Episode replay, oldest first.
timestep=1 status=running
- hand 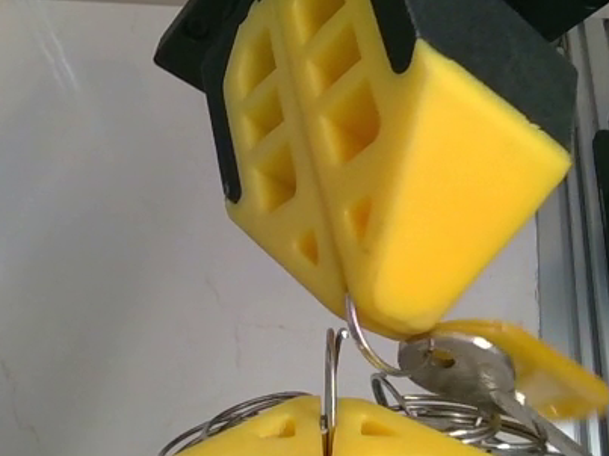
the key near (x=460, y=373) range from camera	10.1 centimetres.
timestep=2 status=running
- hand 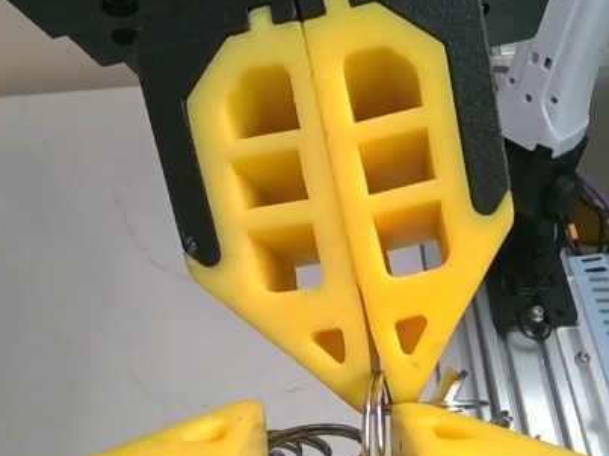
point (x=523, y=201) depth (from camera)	45.7 centimetres.
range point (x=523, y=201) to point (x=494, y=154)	39.5 centimetres.
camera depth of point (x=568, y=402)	46.7 centimetres.
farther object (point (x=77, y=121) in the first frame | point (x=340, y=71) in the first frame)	Point (x=77, y=121) in the first frame.
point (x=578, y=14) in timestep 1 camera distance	12.5 centimetres.
